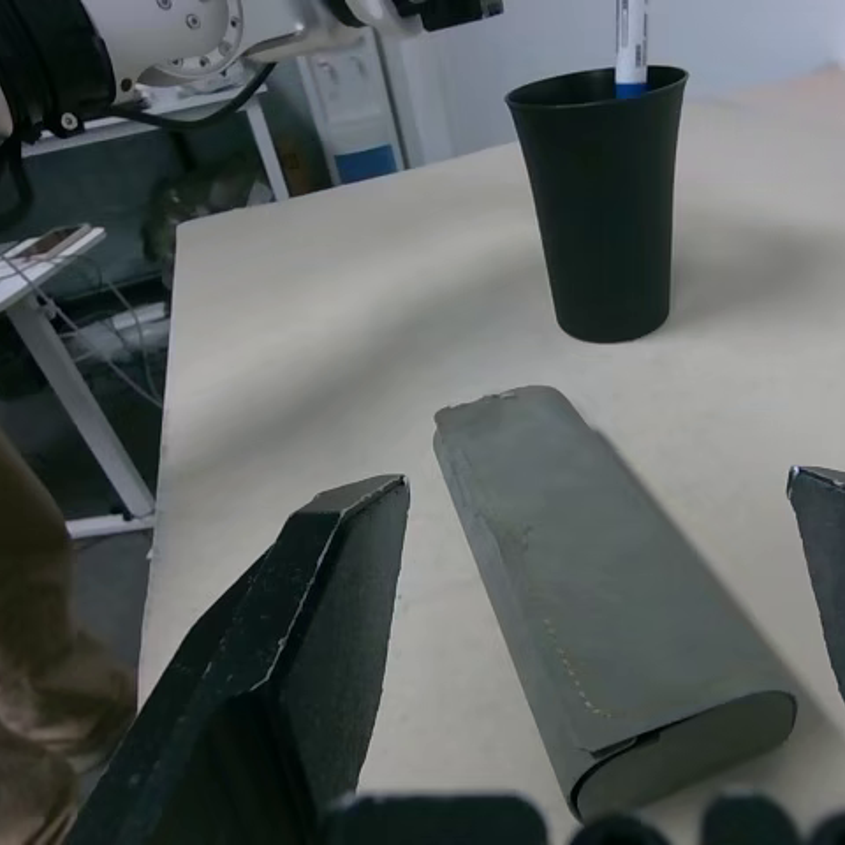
How wide do my fingers need to spread to hold the case located at x=608, y=601?
[A] 55 mm
[B] 107 mm
[A]
Need the closer of the case located at x=608, y=601 and the cup located at x=608, y=198 to the camera.
[A] the case
[B] the cup
[A]
